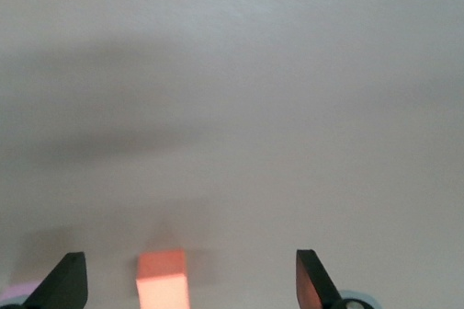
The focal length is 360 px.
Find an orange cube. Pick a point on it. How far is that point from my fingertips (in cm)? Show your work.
Where the fingertips would meet: at (191, 257), depth ≈ 16.4 cm
Orange cube: at (162, 284), depth ≈ 45.3 cm
Ahead = object depth − fingertip depth = 45.3 − 16.4 = 28.9 cm
Right of the fingertips ≈ -5.7 cm
Down from the fingertips ≈ 14.1 cm
Distance = √(ahead² + right² + down²) = √(28.9² + (-5.7)² + 14.1²) = 32.7 cm
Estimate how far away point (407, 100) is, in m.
0.493
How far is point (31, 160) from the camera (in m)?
0.448
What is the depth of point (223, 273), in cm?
53.1
